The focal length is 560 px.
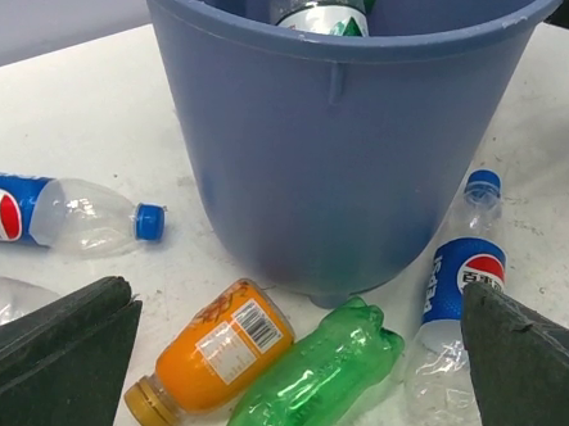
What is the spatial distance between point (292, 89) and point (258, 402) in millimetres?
211

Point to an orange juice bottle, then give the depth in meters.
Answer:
(211, 356), 0.371 meters

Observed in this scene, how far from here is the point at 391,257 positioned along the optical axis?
15.90 inches

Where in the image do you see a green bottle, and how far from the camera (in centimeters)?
(306, 388), 36.6 centimeters

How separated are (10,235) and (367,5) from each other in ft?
1.127

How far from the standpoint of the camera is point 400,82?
0.248m

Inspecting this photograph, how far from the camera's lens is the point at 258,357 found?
1.247ft

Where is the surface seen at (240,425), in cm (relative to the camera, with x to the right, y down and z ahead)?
(-2.8, 13.9, 36.1)

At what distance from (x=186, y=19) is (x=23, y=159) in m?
0.379

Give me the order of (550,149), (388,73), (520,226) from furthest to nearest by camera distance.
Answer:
(550,149)
(520,226)
(388,73)

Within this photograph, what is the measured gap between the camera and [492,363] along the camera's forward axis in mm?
119

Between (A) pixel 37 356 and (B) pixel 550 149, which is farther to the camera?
(B) pixel 550 149

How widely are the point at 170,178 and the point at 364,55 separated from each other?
347 millimetres

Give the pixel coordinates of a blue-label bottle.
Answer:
(454, 284)

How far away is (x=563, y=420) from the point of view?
84 mm

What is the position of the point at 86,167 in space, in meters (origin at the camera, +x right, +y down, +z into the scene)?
(-0.192, -0.044, 0.552)

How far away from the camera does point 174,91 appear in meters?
0.332

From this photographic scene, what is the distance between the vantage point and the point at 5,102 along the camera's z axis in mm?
609

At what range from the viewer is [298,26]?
34.5cm

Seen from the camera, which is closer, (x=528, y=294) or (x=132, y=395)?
(x=132, y=395)
